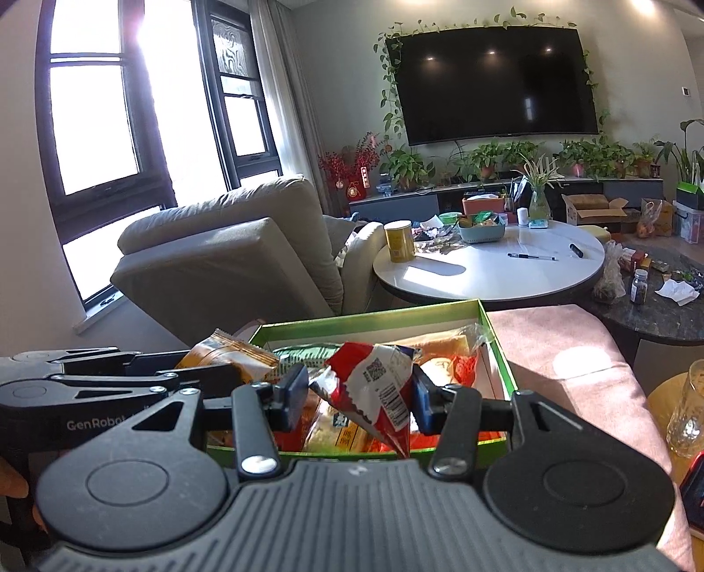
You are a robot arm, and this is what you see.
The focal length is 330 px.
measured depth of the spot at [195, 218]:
2ft
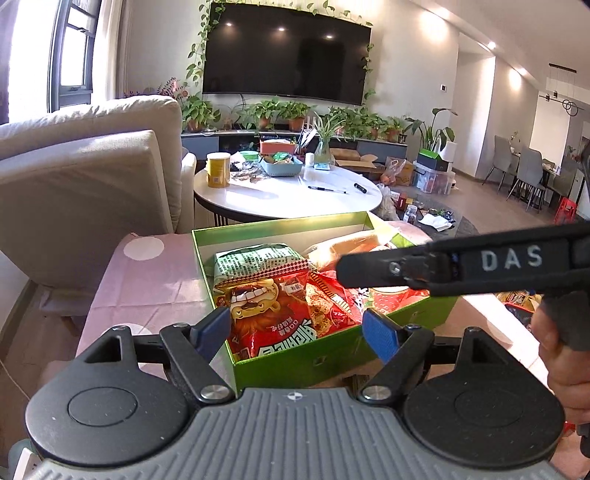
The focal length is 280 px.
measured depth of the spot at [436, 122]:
9ft
